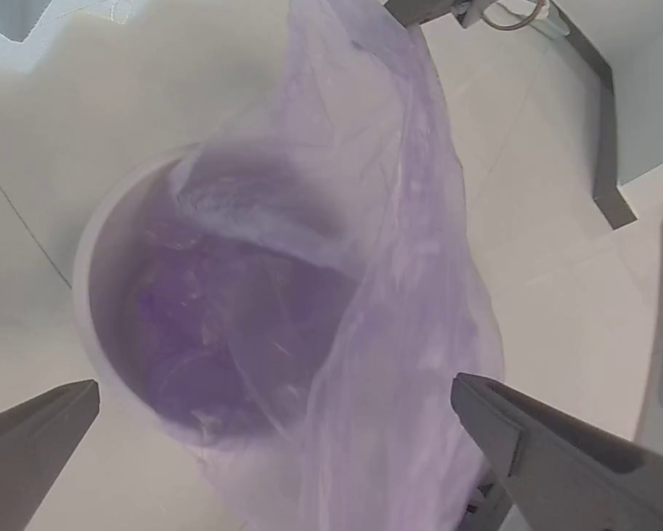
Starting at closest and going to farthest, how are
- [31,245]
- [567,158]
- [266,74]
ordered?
1. [31,245]
2. [266,74]
3. [567,158]

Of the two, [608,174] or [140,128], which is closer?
[140,128]

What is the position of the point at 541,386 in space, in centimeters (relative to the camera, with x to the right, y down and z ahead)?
(42.7, 25.3, 72.6)

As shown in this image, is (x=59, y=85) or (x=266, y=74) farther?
(x=266, y=74)

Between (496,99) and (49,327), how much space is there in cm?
111.9

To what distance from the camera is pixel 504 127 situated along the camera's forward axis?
92.2cm

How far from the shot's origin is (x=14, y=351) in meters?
0.344

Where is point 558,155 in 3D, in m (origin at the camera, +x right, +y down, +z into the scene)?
(0.687, -0.302, 1.024)

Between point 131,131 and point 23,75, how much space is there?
0.677 ft

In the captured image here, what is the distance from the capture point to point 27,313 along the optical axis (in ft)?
1.183

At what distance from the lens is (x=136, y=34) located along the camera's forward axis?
51.1 centimetres

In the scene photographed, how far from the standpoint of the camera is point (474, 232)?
0.745 meters

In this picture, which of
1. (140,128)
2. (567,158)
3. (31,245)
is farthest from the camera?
(567,158)

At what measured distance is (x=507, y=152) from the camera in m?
0.889

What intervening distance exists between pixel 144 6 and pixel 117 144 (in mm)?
316

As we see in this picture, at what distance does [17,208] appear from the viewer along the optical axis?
1.230 feet

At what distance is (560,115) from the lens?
1.131 meters

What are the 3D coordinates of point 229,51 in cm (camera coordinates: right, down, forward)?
(-17.8, -38.8, 59.4)

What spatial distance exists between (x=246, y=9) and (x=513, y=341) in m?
0.852

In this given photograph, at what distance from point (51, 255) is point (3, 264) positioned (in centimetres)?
6.3

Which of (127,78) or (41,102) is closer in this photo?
(41,102)

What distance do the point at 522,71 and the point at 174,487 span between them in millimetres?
1402

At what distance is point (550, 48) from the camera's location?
1.329 metres
